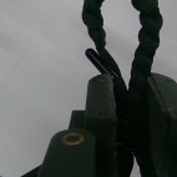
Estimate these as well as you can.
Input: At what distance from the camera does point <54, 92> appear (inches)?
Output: The depth is 7.0 inches.
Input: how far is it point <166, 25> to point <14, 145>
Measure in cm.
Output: About 12.6 centimeters.
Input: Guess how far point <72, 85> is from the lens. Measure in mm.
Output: The camera is 176 millimeters from point <72, 85>.
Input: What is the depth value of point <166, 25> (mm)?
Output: Point <166, 25> sits about 163 millimeters away.
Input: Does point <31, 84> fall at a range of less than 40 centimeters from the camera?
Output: Yes.
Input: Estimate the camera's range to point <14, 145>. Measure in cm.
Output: 18.5 centimeters or so.
